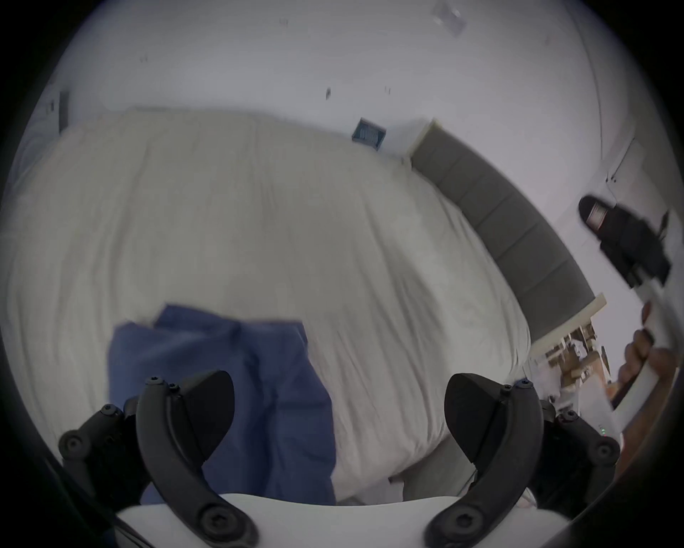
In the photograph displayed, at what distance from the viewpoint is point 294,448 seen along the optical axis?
14.5 centimetres

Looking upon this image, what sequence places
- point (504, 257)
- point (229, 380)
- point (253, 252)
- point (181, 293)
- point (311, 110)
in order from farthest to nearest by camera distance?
point (311, 110), point (504, 257), point (253, 252), point (181, 293), point (229, 380)

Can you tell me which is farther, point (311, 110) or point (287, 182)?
point (311, 110)

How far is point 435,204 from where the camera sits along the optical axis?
0.722m

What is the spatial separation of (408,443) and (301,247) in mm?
323

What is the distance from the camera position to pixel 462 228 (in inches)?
26.89

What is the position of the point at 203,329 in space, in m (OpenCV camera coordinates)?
(-0.149, 0.058, 0.181)

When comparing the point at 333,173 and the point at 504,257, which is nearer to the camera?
the point at 333,173

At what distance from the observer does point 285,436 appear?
15.1 cm

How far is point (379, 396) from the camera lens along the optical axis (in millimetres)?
227

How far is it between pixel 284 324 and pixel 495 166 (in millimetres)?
2035

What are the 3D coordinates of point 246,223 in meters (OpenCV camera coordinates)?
(-0.148, -0.080, 0.285)

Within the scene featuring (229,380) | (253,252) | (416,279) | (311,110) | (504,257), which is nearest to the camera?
(229,380)

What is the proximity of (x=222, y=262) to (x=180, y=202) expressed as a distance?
0.144m

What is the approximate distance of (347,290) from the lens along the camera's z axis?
11.99 inches

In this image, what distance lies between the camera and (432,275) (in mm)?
433

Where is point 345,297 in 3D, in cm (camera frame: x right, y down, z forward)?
(0.4, 3.3, 29.7)

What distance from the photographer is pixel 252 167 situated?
369mm

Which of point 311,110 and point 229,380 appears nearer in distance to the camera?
point 229,380

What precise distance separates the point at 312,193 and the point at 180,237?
0.900 ft

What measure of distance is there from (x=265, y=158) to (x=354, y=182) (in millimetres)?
250

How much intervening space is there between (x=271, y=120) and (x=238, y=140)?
1.153 ft

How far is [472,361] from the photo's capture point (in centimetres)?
33.9
